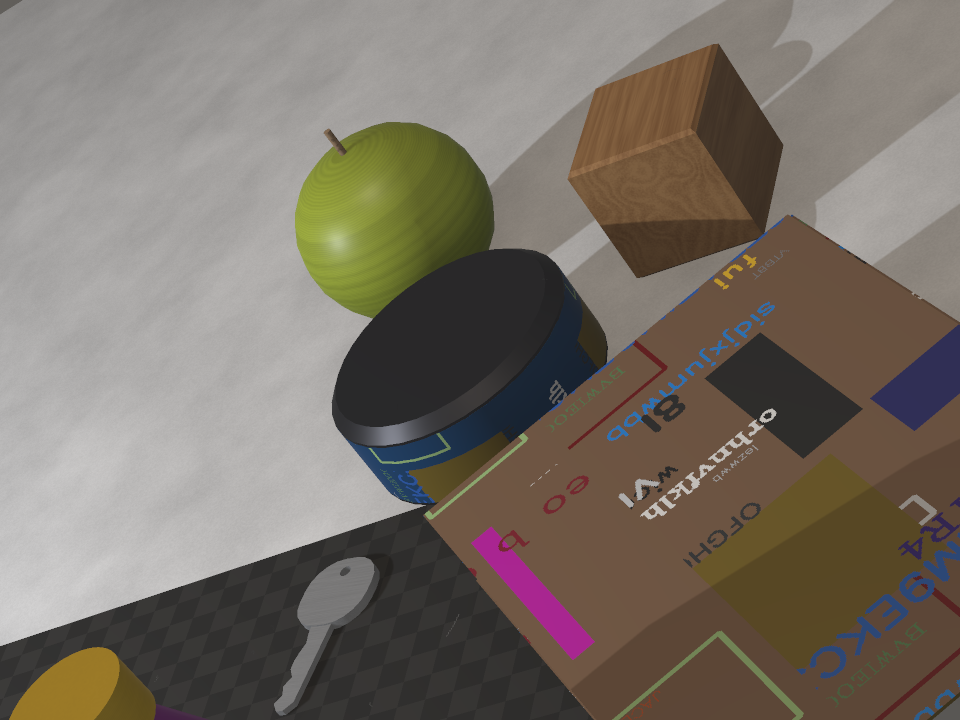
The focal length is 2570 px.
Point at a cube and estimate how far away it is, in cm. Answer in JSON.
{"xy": [677, 162], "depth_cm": 78.8}
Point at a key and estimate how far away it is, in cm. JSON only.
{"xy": [325, 615], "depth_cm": 77.7}
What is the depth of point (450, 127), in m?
0.981
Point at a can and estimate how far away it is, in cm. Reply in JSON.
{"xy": [463, 369], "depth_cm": 77.1}
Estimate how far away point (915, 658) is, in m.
0.581
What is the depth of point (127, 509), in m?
0.903
